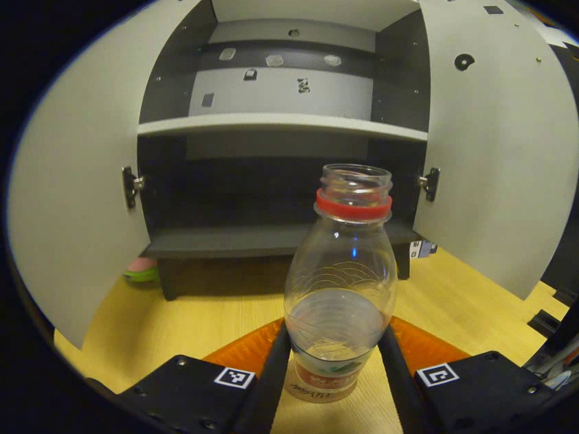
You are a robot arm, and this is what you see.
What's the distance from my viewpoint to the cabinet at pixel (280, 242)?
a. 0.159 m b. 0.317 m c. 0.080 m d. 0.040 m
b. 0.317 m
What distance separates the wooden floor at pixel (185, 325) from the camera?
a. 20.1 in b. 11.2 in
b. 11.2 in
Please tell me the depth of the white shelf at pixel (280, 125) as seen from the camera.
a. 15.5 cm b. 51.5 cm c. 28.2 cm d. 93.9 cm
c. 28.2 cm
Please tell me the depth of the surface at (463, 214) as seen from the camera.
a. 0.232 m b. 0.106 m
a. 0.232 m
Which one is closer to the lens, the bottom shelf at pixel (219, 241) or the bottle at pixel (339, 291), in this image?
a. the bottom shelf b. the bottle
b. the bottle
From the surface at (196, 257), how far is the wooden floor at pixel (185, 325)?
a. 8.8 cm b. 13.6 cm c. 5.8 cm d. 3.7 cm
b. 13.6 cm
